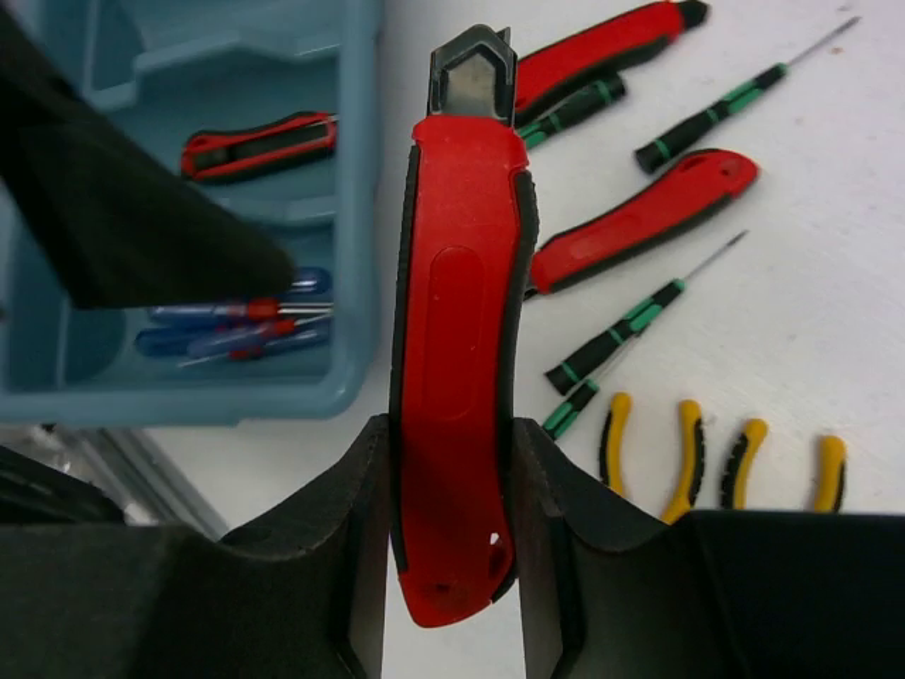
Which way should the camera pan to push the red handle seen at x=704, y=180 out of the frame as quickly as possible: right or left?
left
Two claims: the red-and-black cutter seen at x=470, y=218 is to the left of the red handle, or the red-and-black cutter is to the right of the red handle, from the camera's view. Which direction appears in the true claim: left or right?
left
Does the red-and-black cutter fail to be nearer the lens than the red handle?
no
Suppose a leash fixed at the camera lets a toy go as far as the red handle at most. Could the toy get to the red-and-black cutter?
yes
